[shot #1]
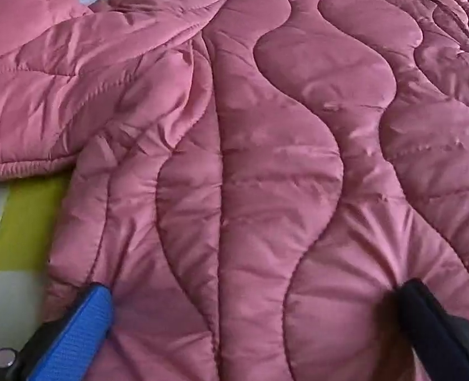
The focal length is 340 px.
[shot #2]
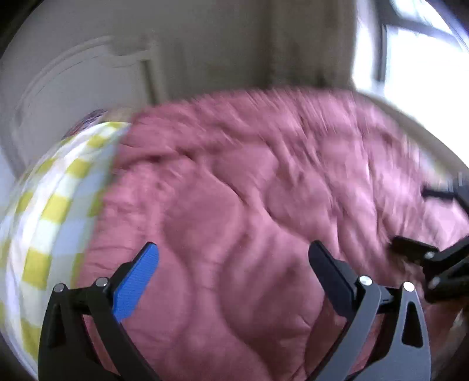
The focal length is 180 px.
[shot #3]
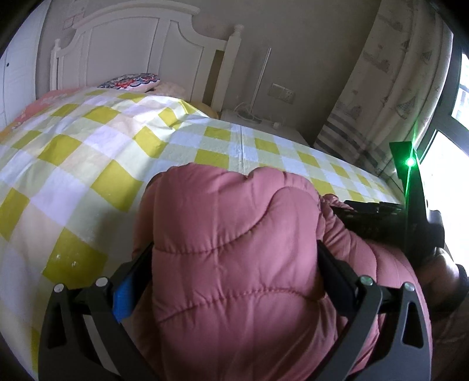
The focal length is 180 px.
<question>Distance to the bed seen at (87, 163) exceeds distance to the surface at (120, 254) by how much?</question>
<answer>0.023 metres.</answer>
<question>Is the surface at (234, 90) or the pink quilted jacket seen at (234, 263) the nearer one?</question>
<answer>The pink quilted jacket seen at (234, 263).</answer>
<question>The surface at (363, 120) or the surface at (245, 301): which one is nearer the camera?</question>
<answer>The surface at (245, 301).</answer>
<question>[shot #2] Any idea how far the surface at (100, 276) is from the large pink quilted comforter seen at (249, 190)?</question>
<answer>0.156 metres.</answer>
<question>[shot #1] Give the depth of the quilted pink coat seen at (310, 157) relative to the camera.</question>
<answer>0.118 metres.</answer>
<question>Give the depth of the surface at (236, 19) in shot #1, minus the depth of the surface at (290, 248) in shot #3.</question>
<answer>0.101 metres.</answer>
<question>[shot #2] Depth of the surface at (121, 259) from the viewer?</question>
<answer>0.122 metres.</answer>
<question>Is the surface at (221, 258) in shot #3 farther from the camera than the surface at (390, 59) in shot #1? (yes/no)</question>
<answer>No.</answer>
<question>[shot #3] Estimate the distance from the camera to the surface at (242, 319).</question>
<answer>0.067 metres.</answer>
